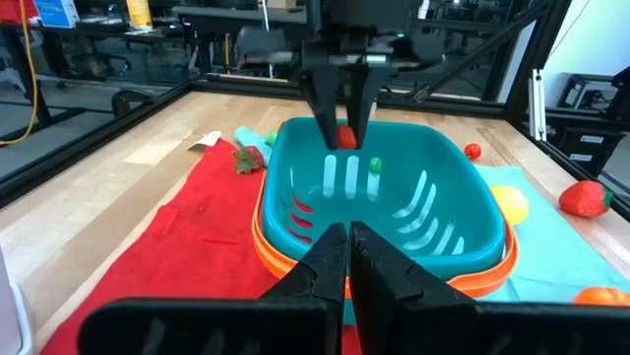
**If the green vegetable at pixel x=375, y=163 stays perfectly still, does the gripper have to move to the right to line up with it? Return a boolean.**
true

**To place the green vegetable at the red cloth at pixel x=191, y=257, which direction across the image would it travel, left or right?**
left

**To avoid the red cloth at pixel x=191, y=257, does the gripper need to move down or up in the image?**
up

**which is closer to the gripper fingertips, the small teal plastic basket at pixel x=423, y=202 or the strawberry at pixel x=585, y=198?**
small teal plastic basket

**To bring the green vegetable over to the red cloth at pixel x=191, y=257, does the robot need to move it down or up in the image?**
down

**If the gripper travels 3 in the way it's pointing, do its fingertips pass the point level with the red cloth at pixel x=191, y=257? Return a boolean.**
false

